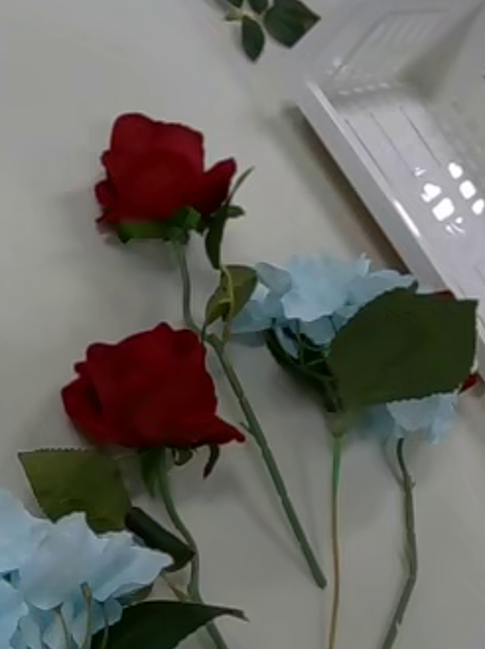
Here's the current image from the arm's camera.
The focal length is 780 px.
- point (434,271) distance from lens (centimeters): 65.3
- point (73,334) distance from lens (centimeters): 45.8
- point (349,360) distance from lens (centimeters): 48.1
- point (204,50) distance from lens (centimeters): 68.3
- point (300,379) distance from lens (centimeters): 55.3
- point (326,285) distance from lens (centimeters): 50.9
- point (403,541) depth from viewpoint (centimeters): 53.4
